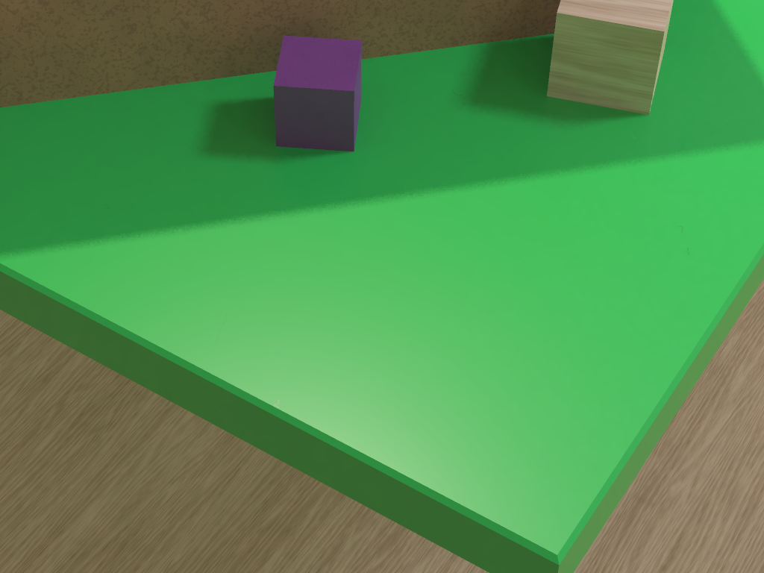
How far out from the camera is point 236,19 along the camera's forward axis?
0.669m

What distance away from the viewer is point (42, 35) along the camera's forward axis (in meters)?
0.652

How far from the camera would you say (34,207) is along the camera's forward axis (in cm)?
63.3

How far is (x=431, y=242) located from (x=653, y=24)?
0.437ft

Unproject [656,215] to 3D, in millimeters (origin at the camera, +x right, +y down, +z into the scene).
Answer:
(112, -29, 635)

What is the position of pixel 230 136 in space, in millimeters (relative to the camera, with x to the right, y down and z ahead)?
(-65, -64, 664)

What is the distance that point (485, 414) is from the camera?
1.848ft

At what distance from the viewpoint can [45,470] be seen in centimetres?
137.4

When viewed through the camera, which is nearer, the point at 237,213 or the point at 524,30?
the point at 237,213

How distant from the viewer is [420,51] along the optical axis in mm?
705

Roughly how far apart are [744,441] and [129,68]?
88.6 cm

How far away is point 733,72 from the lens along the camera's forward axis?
698mm

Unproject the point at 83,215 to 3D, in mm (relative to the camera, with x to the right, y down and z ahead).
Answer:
(-121, -29, 630)

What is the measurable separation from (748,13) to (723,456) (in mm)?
736

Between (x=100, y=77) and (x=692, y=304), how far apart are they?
0.271 m

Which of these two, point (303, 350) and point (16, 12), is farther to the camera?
point (16, 12)

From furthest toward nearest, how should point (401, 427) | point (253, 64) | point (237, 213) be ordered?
point (253, 64) → point (237, 213) → point (401, 427)

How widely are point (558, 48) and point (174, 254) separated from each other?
0.615 feet

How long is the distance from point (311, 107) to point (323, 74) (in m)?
0.015

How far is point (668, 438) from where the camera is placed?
4.622ft

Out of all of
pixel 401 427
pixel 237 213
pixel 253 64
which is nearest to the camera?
pixel 401 427

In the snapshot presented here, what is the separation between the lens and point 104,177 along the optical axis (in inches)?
25.40
